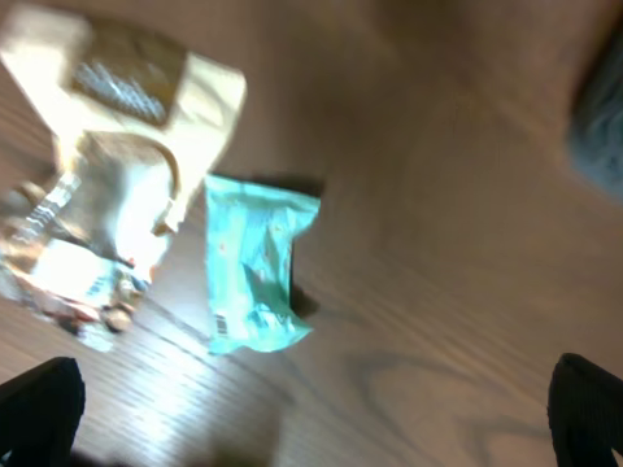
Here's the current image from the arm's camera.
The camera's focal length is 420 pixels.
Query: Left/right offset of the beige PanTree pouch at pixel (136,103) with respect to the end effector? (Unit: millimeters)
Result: 94 millimeters to the left
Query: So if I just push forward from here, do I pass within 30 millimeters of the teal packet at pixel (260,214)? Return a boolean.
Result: false
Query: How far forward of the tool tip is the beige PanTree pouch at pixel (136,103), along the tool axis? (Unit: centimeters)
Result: roughly 21.4 centimeters
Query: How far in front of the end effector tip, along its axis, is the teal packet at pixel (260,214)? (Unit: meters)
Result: roughly 0.189 meters
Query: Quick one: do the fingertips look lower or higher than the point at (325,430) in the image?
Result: higher
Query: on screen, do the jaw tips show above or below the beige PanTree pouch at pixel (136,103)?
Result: below
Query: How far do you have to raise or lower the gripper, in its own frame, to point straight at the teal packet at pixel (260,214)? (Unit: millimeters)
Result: 41 millimeters down
